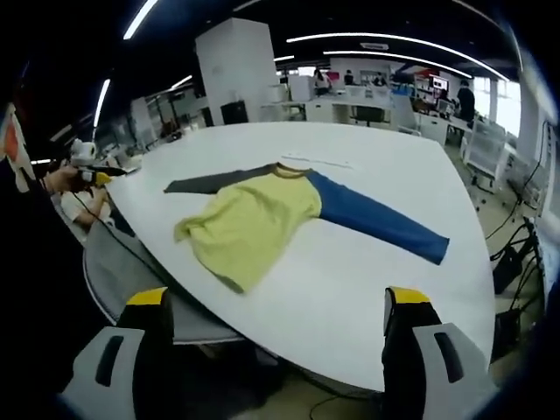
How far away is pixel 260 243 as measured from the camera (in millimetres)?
368

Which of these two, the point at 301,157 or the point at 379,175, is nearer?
the point at 379,175

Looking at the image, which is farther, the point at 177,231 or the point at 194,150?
the point at 194,150

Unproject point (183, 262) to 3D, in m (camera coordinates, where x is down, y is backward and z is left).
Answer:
(0.117, -0.365, 0.210)

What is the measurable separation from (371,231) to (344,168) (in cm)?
29.4

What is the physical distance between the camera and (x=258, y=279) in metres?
0.309

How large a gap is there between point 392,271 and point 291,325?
0.646 feet

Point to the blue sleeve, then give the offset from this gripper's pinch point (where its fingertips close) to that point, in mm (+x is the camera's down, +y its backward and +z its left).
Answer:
(376, 223), offset (-25, -232, -203)

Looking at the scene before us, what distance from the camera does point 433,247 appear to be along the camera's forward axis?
0.276m

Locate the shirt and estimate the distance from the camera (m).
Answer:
[254,219], 0.434 m

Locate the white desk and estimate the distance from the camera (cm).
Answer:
[367,289], 26.0 cm

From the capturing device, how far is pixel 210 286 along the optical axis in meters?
0.311

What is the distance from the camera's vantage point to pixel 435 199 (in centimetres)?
38.5

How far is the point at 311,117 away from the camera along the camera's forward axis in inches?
91.11

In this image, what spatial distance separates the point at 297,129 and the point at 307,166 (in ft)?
1.693

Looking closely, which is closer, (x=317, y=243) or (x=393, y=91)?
(x=317, y=243)

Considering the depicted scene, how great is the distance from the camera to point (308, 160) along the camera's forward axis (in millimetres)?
661

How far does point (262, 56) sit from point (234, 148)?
3.032 metres

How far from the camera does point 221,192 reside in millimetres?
542

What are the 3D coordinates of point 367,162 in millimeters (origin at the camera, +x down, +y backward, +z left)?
(-171, -598, -327)
